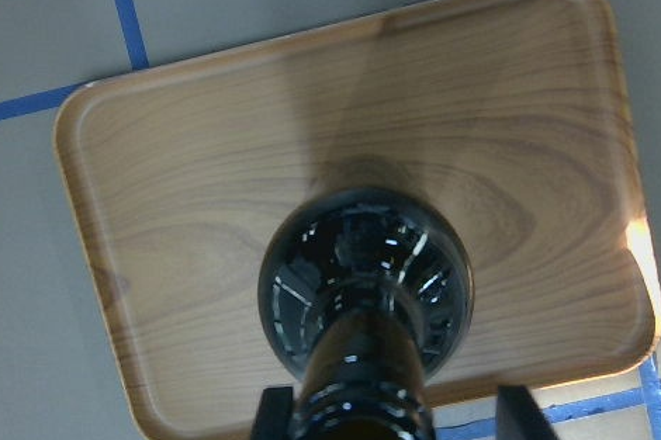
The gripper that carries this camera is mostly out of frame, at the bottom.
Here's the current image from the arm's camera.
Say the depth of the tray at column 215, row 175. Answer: 0.369 metres
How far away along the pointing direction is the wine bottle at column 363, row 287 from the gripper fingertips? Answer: 0.024 metres
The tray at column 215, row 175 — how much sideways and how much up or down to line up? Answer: 0.085 metres to the left and 0.043 metres up
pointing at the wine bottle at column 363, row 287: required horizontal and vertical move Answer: 0.007 metres to the left and 0.028 metres up
